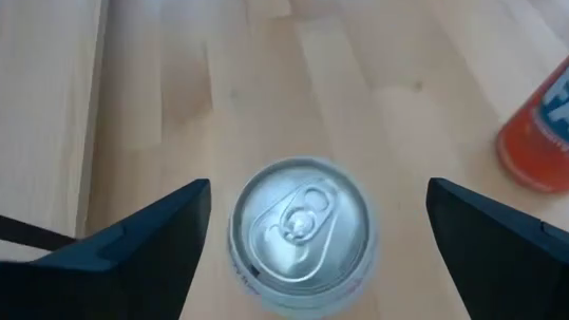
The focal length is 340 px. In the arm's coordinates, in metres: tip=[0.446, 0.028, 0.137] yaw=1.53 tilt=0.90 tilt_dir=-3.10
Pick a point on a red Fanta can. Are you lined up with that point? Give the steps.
Red Fanta can: pixel (556, 139)
Going straight down, the gripper lands at: (318, 272)
Offset right in the image ≈ 0.145 m
Offset up in the image ≈ 0.060 m
Image right, in the arm's axes = (cos(yaw), sin(yaw)) = (cos(1.53), sin(1.53)) = (0.041, 0.999)
Image up, in the arm's axes = (-sin(yaw), cos(yaw)) = (-0.999, 0.041)
Move = offset right × image right + offset up × image up = 0.145 × (0.041, 0.999) + 0.060 × (-0.999, 0.041) = (-0.054, 0.147) m
Goal = tip + move = (0.446, 0.028) + (-0.054, 0.147) = (0.392, 0.175) m
Length of the move = √((-0.054)² + 0.147²) = 0.157 m
Lined up (within 0.02 m)? 0.157 ≥ 0.02, so no
